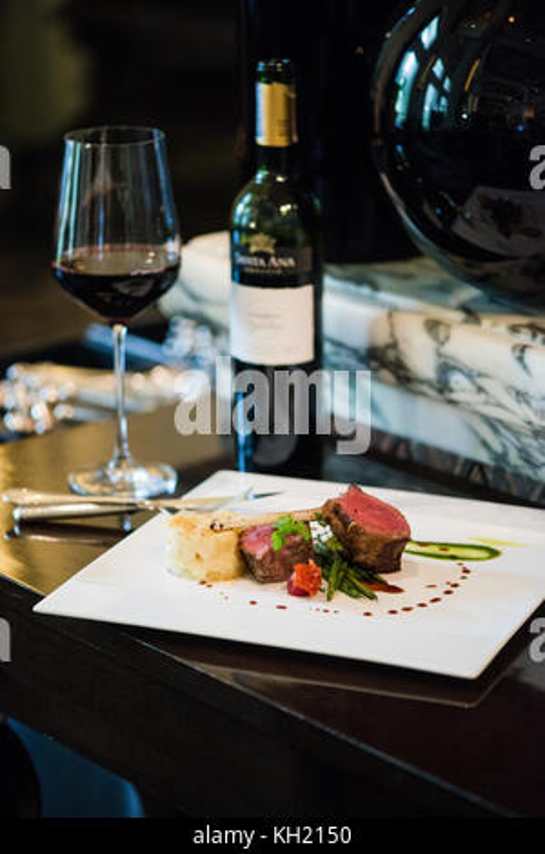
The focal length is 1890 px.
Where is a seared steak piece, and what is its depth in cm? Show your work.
Position in the image: (367, 529)
Opposite edges: (331, 498), (400, 560)
Size in the image = √((400 - 331)² + (560 - 498)²) = 93 px
True size ≈ 5.4 cm
Depth = focal length × true size / size in the image = 1890 × 5.4 / 93 = 109.7 cm
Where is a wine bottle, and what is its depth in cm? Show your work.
Position in the image: (275, 293)
Opposite edges: (275, 60), (275, 471)
Size in the image = 471 - 60 = 411 px
True size ≈ 27.8 cm
Depth = focal length × true size / size in the image = 1890 × 27.8 / 411 = 127.8 cm
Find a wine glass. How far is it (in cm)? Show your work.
Position in the image: (118, 262)
Opposite edges: (111, 128), (126, 495)
Size in the image = √((126 - 111)² + (495 - 128)²) = 367 px
True size ≈ 24.7 cm
Depth = focal length × true size / size in the image = 1890 × 24.7 / 367 = 127.2 cm
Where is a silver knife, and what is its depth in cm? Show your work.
Position in the image: (111, 504)
Opposite edges: (6, 500), (278, 493)
Size in the image = √((278 - 6)² + (500 - 493)²) = 272 px
True size ≈ 17.8 cm
Depth = focal length × true size / size in the image = 1890 × 17.8 / 272 = 123.7 cm
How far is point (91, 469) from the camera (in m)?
1.333
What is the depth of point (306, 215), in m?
1.286
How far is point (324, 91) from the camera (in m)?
1.411
